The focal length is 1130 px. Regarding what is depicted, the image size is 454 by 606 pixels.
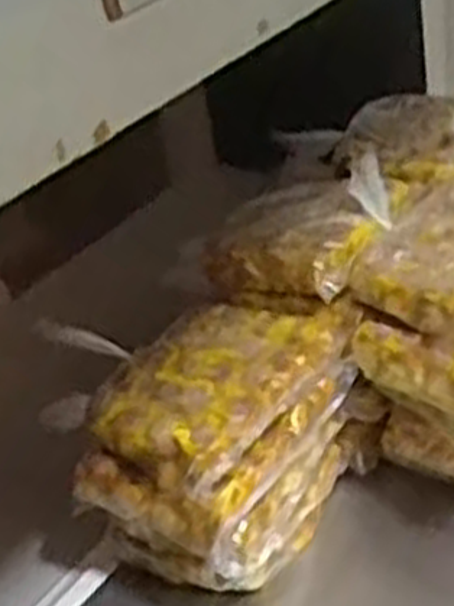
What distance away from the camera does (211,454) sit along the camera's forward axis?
2.189 ft

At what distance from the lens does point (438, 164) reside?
2.794 feet

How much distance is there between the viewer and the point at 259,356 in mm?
733

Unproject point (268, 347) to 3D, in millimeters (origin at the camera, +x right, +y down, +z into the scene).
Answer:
(27, 30, 738)

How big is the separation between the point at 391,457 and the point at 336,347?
100 millimetres

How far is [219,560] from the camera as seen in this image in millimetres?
690

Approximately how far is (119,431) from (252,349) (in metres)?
0.103

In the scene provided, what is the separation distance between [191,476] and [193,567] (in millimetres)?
89

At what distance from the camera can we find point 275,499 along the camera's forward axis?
2.413 ft

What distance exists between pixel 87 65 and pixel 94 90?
16 millimetres

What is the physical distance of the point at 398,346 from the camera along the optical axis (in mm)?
736

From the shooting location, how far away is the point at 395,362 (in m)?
0.734

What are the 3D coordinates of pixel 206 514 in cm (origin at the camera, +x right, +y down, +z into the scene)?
(-1.2, 12.7, 67.9)

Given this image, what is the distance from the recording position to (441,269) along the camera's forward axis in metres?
0.739

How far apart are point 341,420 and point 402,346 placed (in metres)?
0.084

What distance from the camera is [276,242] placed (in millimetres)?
764

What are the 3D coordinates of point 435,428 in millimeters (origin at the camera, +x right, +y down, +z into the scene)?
(140, 85, 744)
